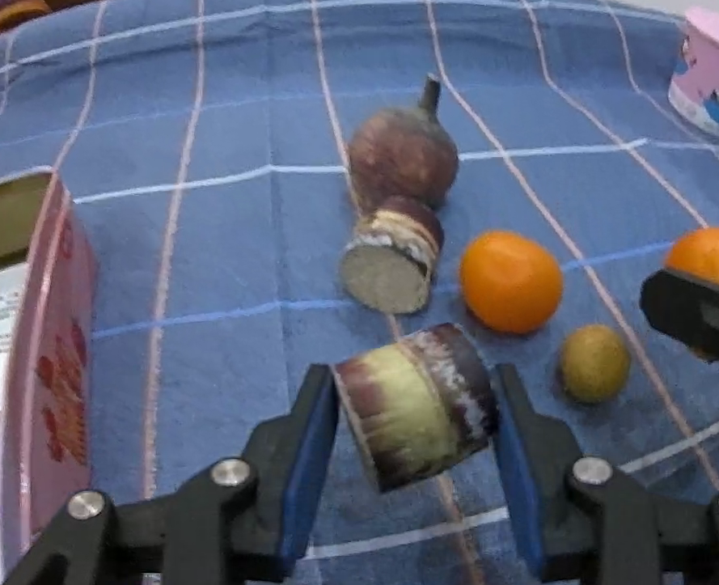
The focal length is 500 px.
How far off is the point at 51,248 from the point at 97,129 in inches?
6.95

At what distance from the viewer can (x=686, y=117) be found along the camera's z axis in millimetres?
323

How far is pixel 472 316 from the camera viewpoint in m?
0.183

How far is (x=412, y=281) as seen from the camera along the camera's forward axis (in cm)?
17.0

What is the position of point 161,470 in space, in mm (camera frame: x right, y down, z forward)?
(-62, 56, 138)

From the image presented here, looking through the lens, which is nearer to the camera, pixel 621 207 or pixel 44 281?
pixel 44 281

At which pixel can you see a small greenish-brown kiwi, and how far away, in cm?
[594,363], 14.5 cm

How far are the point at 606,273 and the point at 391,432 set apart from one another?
147 millimetres

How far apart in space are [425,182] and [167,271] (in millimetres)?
115

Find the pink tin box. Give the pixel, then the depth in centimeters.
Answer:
[48, 348], 13.2 centimeters

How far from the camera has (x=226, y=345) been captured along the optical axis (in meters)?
0.172

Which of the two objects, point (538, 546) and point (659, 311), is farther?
point (659, 311)

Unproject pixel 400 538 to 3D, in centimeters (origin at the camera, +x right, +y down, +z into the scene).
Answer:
(1.0, 6.9, 12.6)

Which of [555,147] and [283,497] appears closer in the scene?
[283,497]

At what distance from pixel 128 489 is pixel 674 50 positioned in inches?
20.17

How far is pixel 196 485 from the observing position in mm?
78

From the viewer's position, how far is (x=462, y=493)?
5.34 inches

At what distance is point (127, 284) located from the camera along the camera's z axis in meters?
0.192

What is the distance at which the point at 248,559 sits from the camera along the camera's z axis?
70 mm
